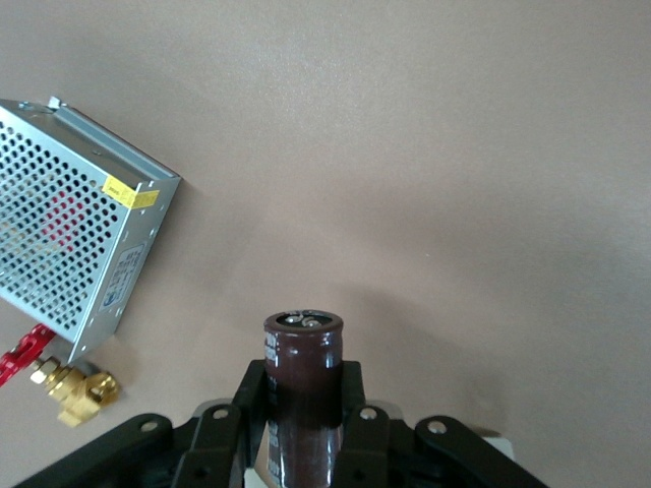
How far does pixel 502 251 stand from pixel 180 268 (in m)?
0.194

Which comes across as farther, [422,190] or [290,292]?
[290,292]

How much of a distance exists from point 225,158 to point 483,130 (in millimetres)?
142

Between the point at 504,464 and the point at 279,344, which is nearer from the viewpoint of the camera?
the point at 504,464

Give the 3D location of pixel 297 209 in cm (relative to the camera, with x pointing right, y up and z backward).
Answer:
(-1.8, 2.2, -22.8)

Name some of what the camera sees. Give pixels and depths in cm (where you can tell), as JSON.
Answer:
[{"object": "metal mesh box", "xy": [71, 244]}, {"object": "brass fitting", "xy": [75, 392], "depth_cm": 27.1}, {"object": "dark brown capacitor", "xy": [304, 371], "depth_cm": 13.8}]

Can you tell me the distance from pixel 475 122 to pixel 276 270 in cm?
13.8

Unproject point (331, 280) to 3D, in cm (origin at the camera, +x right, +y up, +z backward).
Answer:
(0.1, -1.9, -23.4)

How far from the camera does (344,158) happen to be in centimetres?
21.6

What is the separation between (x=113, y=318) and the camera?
0.263 metres

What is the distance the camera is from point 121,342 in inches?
10.94

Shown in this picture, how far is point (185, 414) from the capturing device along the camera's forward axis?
0.923 feet

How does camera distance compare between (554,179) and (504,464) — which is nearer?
(504,464)

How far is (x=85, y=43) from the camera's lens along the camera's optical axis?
0.229 metres

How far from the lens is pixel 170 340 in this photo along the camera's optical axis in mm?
269

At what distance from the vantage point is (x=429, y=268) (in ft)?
0.725

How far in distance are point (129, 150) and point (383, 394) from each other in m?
0.214

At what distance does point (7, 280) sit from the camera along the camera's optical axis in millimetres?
241
